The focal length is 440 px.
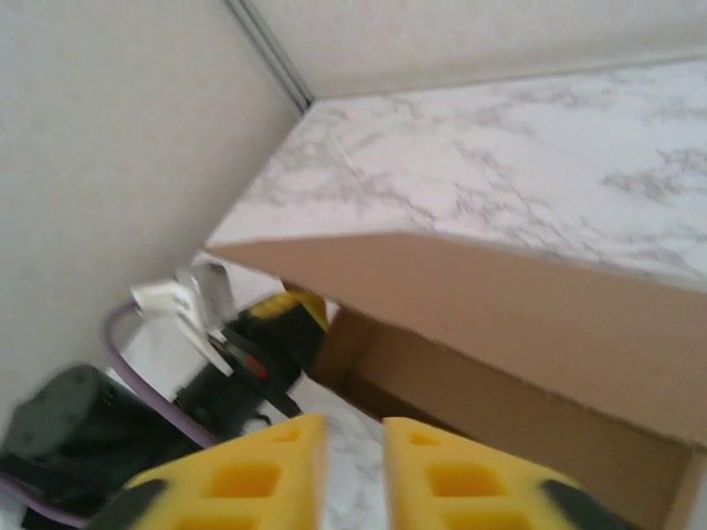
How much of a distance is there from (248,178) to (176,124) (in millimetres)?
164

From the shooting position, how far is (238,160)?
2.667 feet

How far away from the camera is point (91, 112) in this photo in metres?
0.621

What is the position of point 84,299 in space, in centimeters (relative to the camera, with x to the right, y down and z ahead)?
(-41.2, 4.8, 66.2)

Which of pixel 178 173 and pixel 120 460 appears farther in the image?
pixel 178 173

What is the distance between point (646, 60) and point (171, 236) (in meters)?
0.717

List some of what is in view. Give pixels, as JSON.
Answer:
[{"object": "paper box", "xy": [498, 310]}]

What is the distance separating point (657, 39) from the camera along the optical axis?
0.473m

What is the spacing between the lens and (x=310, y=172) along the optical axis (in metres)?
0.692

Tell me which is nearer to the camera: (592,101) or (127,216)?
(592,101)

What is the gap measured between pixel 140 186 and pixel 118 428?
1.755 feet

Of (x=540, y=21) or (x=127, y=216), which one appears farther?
(x=127, y=216)

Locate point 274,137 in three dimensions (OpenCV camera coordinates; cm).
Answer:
(-15.7, -26.1, 86.4)

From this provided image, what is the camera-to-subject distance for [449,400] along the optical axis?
35.9cm

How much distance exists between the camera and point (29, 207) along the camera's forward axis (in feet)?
1.932

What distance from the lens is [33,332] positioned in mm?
621

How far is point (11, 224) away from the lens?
57.8cm

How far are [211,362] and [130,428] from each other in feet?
0.243
